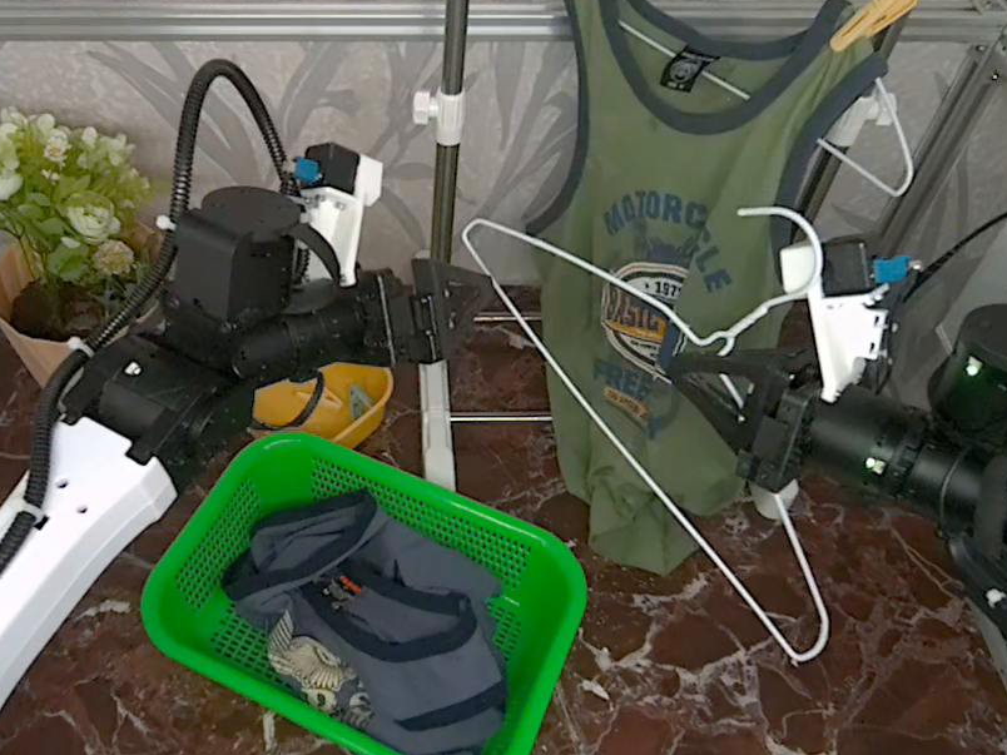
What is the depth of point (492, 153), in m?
1.123
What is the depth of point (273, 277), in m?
0.530
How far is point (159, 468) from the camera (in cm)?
48.5
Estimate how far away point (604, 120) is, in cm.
92.4
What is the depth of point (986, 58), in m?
0.978
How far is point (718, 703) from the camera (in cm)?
88.5
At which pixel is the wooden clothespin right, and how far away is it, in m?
(894, 3), 0.646 m
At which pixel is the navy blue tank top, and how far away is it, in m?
(395, 631), 0.814 m
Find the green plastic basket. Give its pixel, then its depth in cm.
(536, 579), 88.5 cm
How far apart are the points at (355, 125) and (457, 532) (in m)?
0.490
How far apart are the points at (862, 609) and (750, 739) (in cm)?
19.4
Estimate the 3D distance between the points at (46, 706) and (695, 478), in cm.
67.5
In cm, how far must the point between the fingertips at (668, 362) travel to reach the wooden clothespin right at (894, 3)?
30.6
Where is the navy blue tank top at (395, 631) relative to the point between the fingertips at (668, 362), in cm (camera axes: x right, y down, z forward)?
-17.9, 23.6, 20.2
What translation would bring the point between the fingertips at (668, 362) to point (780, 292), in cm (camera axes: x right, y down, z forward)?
4.2, -4.0, -7.6
